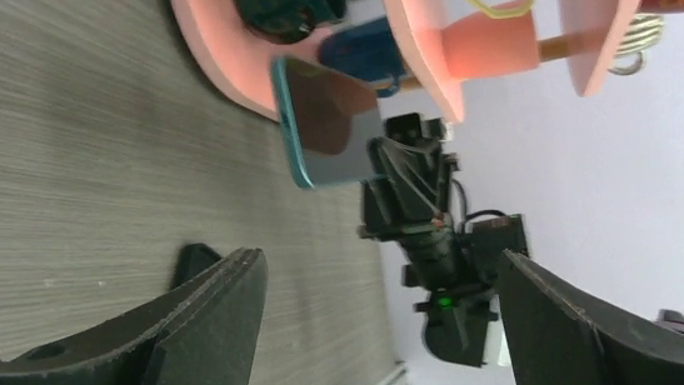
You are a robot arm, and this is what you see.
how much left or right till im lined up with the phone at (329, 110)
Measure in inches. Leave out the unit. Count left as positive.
+1.3
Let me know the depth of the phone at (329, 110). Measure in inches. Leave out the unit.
11.2
